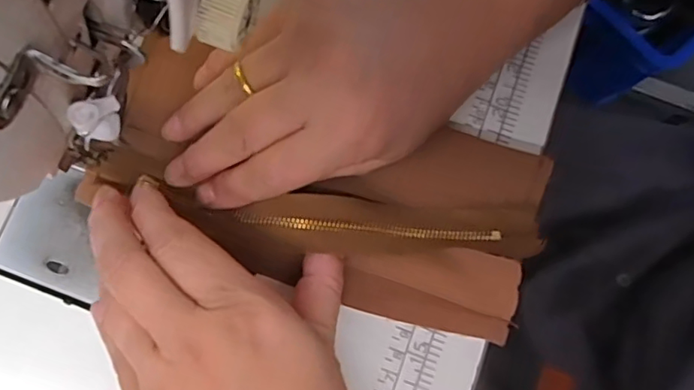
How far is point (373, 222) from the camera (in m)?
0.257
